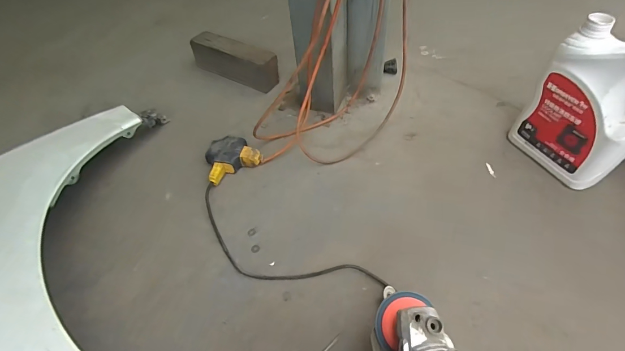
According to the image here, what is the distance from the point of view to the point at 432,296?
0.633m

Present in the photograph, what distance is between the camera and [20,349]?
493 mm

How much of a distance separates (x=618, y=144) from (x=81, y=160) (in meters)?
1.077

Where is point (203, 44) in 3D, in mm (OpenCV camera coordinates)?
(-330, -398, 1037)

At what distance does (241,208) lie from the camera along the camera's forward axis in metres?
0.760

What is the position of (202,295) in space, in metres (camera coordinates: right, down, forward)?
(-0.210, 0.230, 0.647)

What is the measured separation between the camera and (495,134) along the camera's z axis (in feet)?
2.757

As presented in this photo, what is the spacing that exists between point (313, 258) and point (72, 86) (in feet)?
3.421

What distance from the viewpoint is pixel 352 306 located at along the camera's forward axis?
0.610 m

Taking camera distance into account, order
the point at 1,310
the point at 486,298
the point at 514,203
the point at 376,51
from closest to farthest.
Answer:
the point at 1,310, the point at 486,298, the point at 514,203, the point at 376,51

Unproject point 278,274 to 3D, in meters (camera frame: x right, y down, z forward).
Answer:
(-0.067, 0.196, 0.662)

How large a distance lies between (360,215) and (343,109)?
333 mm

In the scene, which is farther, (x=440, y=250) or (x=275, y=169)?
(x=275, y=169)

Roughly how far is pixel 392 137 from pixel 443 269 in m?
0.351

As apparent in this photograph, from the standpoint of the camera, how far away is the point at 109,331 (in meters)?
0.599

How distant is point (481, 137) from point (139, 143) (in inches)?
33.55

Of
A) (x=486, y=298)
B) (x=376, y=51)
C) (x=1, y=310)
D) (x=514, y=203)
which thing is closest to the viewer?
(x=1, y=310)

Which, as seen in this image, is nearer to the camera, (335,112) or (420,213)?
(420,213)

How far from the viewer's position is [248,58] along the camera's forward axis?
100.9 cm

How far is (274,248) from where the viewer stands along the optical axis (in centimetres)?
69.4

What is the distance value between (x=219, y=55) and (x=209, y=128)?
0.793 feet

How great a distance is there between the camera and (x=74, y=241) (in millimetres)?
648

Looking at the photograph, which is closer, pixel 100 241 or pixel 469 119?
pixel 100 241
